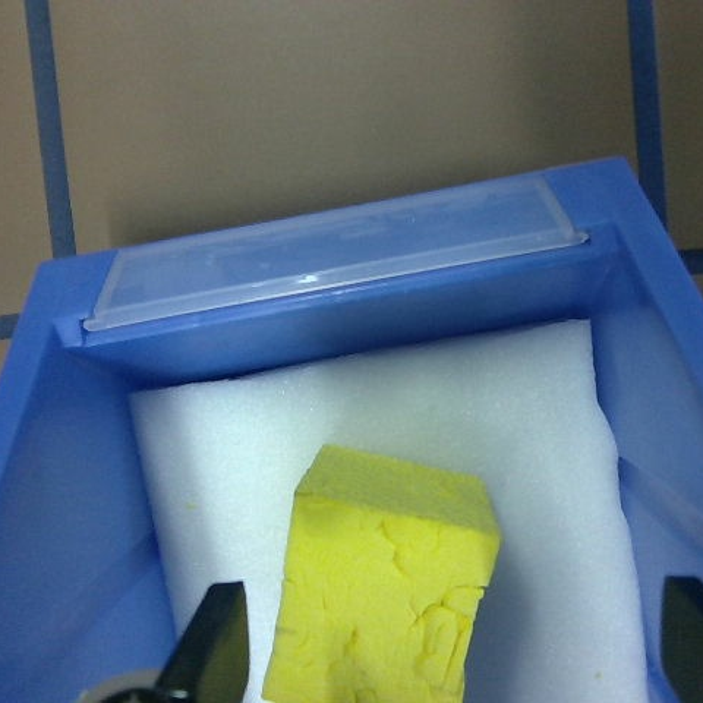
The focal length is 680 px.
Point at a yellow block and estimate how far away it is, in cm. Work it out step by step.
Position in the image: (394, 541)
Opposite edges: (284, 571), (478, 602)
Apparent size = sqrt((478 - 284)^2 + (602 - 571)^2) = 196 px
Physical size ≈ 5.4 cm
Distance from the camera = focal length * physical size / apparent size = 680 * 5.4 / 196 = 18.7 cm
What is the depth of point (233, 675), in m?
0.13
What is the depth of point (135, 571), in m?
0.24
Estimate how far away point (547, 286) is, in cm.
21.6
